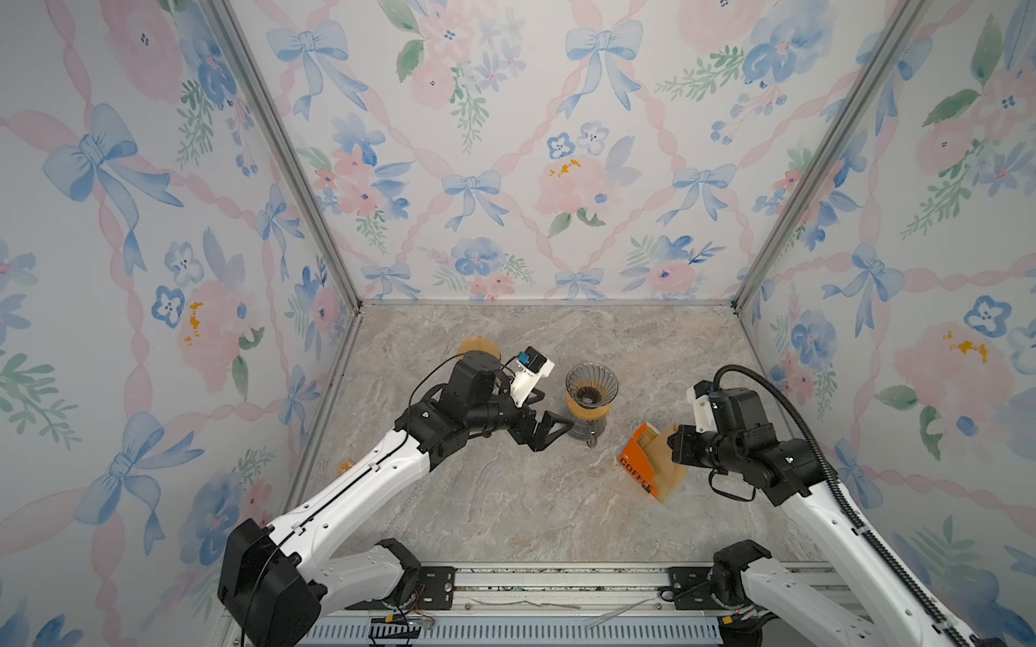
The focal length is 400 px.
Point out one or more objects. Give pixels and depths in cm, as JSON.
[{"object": "grey glass dripper", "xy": [589, 384], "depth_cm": 90.6}, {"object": "aluminium base rail", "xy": [509, 605], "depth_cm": 74.2}]
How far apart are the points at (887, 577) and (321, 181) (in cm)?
121.5
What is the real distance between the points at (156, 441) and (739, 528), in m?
1.03
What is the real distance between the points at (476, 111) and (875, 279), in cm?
88.9
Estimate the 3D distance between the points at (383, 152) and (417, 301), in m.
0.46
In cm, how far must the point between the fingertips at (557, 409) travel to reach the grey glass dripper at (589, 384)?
20.1
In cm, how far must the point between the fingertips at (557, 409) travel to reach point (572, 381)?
15.6
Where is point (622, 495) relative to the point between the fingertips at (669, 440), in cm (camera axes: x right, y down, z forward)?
-6.9, 14.1, 9.2
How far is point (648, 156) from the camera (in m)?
0.95
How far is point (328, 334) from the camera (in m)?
1.14
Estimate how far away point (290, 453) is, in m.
0.95
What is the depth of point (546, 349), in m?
1.14
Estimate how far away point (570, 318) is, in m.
1.21
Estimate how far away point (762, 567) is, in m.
0.64
